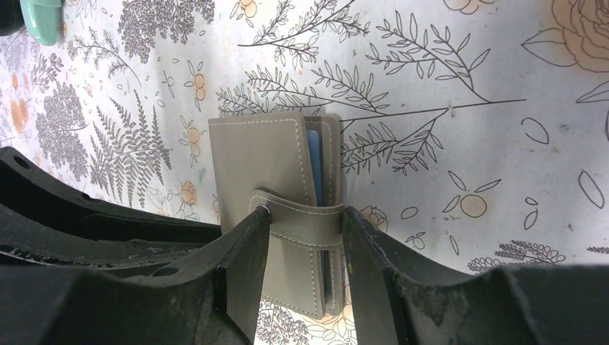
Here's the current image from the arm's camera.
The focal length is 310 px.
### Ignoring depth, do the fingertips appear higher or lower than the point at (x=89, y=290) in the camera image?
higher

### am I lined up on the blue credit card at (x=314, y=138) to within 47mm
yes

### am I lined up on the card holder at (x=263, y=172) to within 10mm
no

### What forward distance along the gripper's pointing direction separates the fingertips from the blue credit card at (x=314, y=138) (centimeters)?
roughly 2.2cm

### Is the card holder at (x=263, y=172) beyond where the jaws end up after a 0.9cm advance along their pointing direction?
yes

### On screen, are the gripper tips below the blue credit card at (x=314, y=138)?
yes

